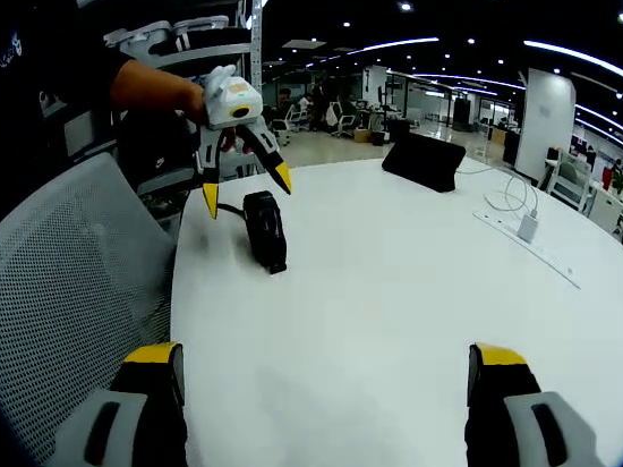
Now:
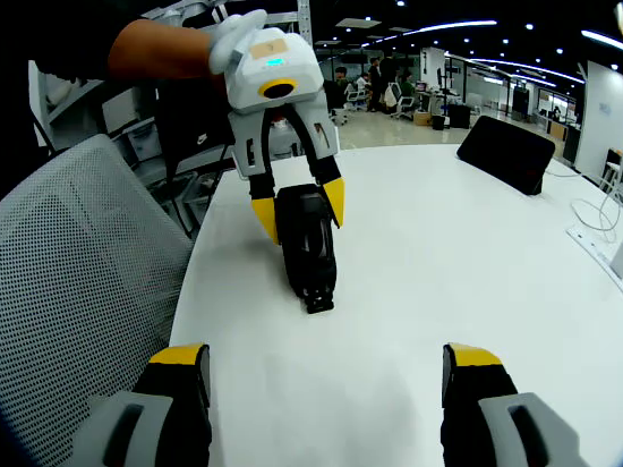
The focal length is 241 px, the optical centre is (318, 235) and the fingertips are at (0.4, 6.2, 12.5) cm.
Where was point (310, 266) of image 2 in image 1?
[269, 245]
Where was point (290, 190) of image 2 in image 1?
[251, 196]
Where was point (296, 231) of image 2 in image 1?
[259, 219]
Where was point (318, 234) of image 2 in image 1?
[273, 219]
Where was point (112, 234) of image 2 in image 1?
[108, 242]
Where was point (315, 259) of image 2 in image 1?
[272, 237]
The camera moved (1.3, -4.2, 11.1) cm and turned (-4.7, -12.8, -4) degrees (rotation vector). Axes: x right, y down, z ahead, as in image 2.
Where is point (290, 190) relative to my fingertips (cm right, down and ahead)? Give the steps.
Match in image 1: (251, 196)
Lens distortion: too large to triangulate
Depth: about 20.4 cm
Right of the camera = (x - centre x) * depth / focal length = (290 - 318) * 20.4 / 241 = -2.4 cm
Down from the camera = (y - centre y) * depth / focal length = (190 - 235) * 20.4 / 241 = -3.8 cm
From the fingertips = (right, down, depth) - fingertips = (-2.4, -3.8, 20.4) - (0.4, 6.2, 12.5) = (-2.8, -10.0, 7.9) cm
Would the fingertips close on that exact spot? no
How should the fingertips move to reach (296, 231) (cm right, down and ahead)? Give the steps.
Match in image 1: (259, 219)
Lens distortion: small
With the camera's turn undone = (259, 219) rotated by (4.7, 12.8, 4) degrees = (316, 198)
Disparity in y = 198 - 231 = -33 px
Pixels from centre = 198 - 235 = -37 px
Depth = (focal length * move down - pixels from centre * move ahead) / disparity = (241 * (-4.2) - (-37) * 11.1) / (-33) = (-1012.2 - (-410.7)) / (-33) = -601.5 / (-33) = 18.2 cm
Right of the camera = (x - centre x) * depth / focal length = (296 - 318) * 18.2 / 241 = -1.7 cm
Down from the camera = (y - centre y) * depth / focal length = (231 - 235) * 18.2 / 241 = -0.3 cm
From the fingertips = (right, down, depth) - fingertips = (-1.7, -0.3, 18.2) - (0.4, 6.2, 12.5) = (-2.1, -6.5, 5.7) cm
Would the fingertips close on that exact spot? no
